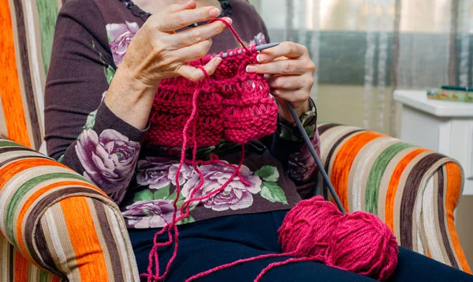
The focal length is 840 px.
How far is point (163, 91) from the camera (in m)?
1.269
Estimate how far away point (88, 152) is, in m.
1.236
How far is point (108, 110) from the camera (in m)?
1.216
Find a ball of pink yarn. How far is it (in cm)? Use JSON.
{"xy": [308, 227], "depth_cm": 122.9}
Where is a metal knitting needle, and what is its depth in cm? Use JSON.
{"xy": [311, 150], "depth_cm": 134.2}
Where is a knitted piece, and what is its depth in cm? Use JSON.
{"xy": [216, 106], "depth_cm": 126.8}
